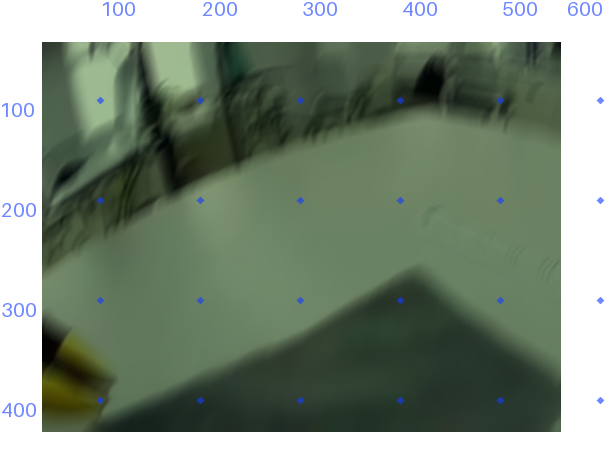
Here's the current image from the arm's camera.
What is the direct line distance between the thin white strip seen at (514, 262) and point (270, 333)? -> ~263 mm
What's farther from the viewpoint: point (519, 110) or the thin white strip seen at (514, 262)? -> Point (519, 110)
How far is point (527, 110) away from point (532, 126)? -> ~130 mm
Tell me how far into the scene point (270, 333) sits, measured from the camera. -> ~297 mm
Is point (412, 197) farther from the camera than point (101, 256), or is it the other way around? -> Point (101, 256)
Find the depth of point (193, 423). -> ~227 mm
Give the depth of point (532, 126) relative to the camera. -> ~2011 mm
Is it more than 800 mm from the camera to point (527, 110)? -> Yes
